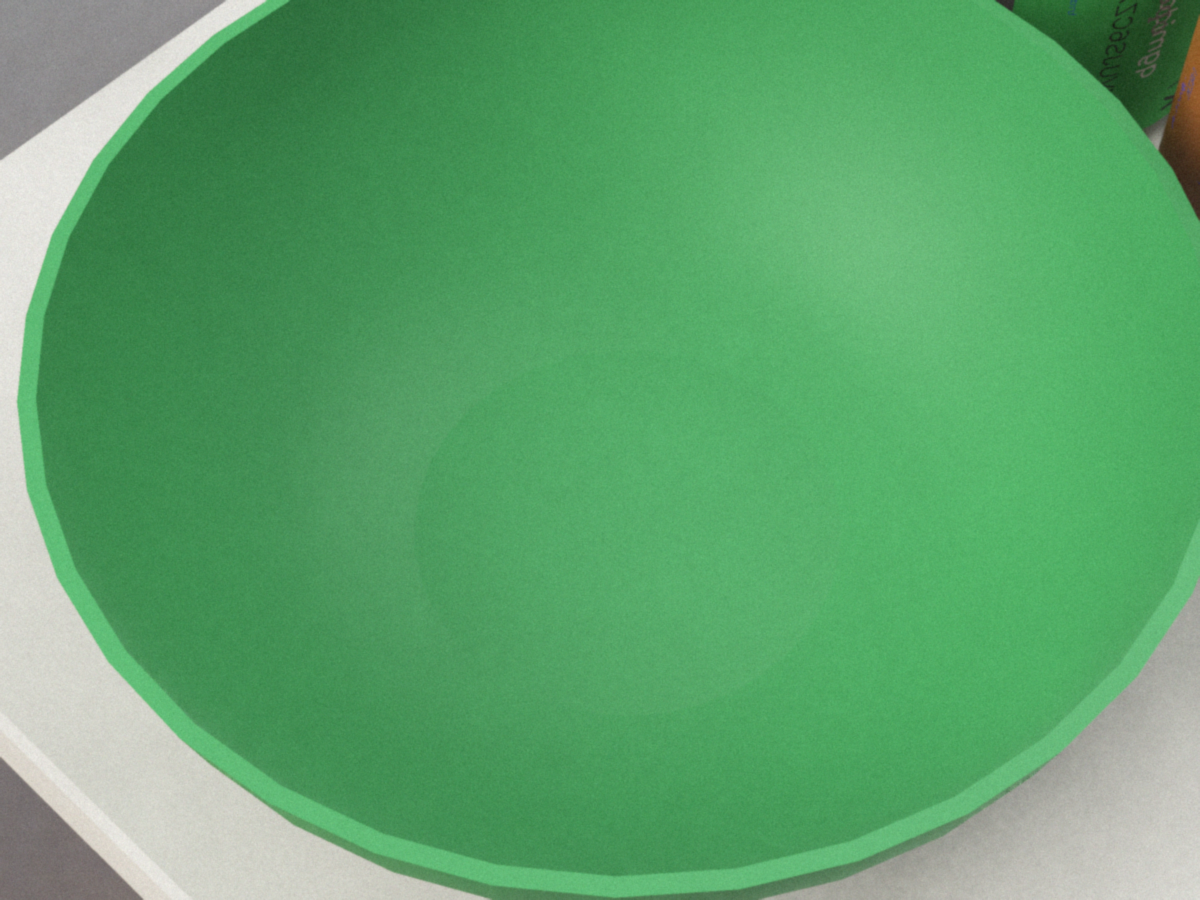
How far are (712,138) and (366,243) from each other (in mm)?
70

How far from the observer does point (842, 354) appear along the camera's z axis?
1.344ft

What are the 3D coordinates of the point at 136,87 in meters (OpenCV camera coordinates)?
(-0.100, -0.078, 0.461)

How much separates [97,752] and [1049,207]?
19.5 cm

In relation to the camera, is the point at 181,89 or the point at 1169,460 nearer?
the point at 1169,460

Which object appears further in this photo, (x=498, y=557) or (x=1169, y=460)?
(x=498, y=557)

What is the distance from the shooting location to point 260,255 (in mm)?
395

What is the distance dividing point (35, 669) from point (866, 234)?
17.5 cm

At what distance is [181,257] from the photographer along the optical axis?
1.253ft

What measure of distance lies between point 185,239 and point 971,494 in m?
0.149

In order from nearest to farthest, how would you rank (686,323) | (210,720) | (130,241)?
(210,720), (130,241), (686,323)

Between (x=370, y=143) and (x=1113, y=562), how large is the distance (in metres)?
0.159

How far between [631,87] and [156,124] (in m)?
0.095

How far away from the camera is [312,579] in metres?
0.381

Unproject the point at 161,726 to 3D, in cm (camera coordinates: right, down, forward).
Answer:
(-7.8, 4.9, 37.7)

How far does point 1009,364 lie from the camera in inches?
15.32

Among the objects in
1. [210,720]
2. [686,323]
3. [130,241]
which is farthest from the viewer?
[686,323]

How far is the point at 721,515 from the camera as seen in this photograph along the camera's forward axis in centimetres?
39.5

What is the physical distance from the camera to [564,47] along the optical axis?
410 mm

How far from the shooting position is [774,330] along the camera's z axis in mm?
415

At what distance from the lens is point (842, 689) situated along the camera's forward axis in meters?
0.372

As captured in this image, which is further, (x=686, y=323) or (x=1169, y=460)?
(x=686, y=323)

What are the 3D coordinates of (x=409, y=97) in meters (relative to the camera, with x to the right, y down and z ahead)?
(-0.036, -0.067, 0.407)
